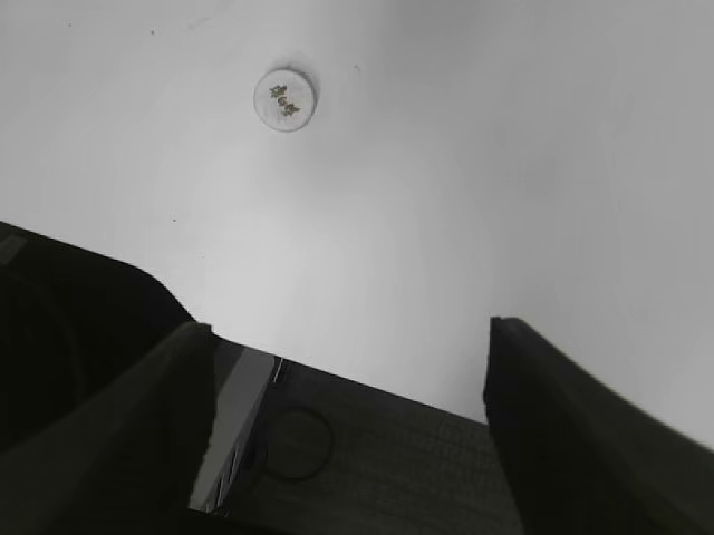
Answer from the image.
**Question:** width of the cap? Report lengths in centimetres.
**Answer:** 2.9

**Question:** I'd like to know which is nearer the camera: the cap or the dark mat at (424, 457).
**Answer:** cap

